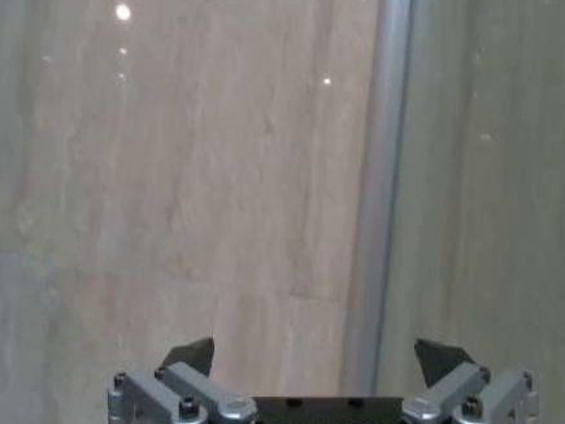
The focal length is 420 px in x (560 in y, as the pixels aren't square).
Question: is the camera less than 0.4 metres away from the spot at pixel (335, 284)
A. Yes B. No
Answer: B

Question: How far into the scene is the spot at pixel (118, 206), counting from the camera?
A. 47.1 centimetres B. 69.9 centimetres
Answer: A

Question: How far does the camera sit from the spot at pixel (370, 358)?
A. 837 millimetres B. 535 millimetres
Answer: B

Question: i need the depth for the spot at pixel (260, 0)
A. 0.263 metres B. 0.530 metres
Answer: B

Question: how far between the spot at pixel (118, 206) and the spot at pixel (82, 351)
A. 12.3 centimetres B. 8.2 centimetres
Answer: A

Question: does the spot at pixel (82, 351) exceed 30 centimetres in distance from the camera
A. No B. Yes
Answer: B

